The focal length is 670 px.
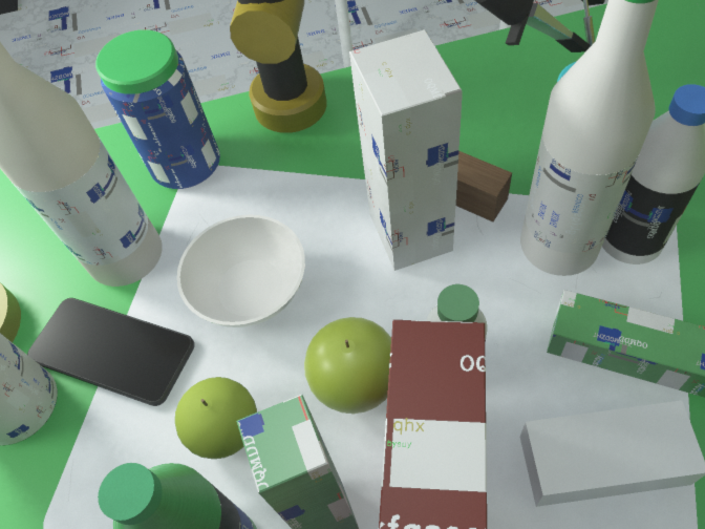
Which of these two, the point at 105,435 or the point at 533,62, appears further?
the point at 533,62

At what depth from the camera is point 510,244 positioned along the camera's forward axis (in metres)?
0.65

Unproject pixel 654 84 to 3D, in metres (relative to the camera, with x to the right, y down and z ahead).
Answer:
(0.340, -0.203, 0.740)

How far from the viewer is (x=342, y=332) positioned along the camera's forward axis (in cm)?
53.6

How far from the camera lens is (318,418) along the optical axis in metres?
0.58

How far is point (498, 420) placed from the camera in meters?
0.56

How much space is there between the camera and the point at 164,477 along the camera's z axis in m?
0.40

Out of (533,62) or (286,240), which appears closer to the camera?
(286,240)

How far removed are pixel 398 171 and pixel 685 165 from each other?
0.733ft

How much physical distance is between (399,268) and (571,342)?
0.18m

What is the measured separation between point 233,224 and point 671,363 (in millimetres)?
408

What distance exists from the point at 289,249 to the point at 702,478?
0.40m

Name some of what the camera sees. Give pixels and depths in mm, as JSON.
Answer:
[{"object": "box", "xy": [665, 351], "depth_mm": 535}, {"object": "bottle", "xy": [167, 500], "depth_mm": 383}]

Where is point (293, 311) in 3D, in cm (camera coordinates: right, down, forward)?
(-5.6, 4.4, 63.3)

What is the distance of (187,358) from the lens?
2.012 feet

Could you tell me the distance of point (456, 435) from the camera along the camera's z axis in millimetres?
364

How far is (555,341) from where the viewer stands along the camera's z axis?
0.56 metres
